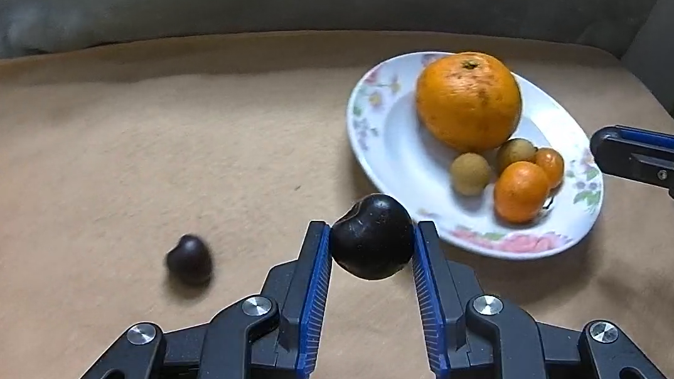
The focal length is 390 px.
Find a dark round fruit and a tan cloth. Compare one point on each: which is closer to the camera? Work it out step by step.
Dark round fruit: at (372, 245), depth ≈ 10.8 cm
Tan cloth: at (129, 144), depth ≈ 21.2 cm
Depths: 10.8 < 21.2
Closer to the camera: dark round fruit
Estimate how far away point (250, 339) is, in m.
0.069
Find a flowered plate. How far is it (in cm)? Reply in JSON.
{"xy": [380, 118], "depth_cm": 25.0}
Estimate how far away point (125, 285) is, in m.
0.154
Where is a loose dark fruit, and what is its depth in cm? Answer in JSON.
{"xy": [189, 260], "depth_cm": 15.9}
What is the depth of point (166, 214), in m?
0.188
